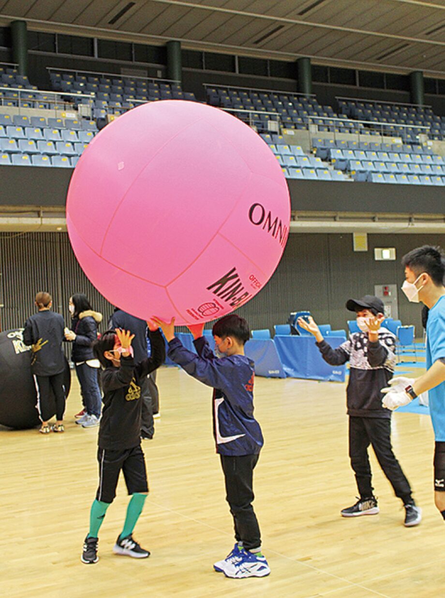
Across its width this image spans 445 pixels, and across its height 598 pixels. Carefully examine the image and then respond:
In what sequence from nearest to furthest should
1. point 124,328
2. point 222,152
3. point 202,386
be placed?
point 222,152
point 124,328
point 202,386

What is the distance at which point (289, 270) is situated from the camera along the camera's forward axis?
18609 millimetres

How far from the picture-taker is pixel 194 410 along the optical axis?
9.11m

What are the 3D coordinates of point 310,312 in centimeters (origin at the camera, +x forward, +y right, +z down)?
(1888, 245, 38)

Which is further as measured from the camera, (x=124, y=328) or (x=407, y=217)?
(x=407, y=217)

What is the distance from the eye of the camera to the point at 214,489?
5148 mm

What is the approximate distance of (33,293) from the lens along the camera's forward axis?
599 inches

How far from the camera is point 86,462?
615 centimetres

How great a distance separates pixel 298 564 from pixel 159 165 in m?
2.29

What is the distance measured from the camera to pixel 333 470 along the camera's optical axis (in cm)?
566

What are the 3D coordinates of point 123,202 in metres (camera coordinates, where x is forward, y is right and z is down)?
(2.48, -0.36, -0.35)

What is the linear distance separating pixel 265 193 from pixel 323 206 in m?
12.4

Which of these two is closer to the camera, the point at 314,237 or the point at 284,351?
the point at 284,351

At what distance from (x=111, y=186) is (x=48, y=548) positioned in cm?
245

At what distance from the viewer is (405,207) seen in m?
15.8

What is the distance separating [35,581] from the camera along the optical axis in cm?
347

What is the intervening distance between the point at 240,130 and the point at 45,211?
10385mm

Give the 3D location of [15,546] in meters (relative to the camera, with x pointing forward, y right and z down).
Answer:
(4.02, -1.22, 1.47)

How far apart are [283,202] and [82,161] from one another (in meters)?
0.84

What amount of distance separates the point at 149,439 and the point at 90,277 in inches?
181

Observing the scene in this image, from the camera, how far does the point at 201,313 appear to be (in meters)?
2.78

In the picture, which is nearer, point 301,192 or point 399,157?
point 301,192

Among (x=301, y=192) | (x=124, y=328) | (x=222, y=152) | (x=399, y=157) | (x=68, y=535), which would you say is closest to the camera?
(x=222, y=152)
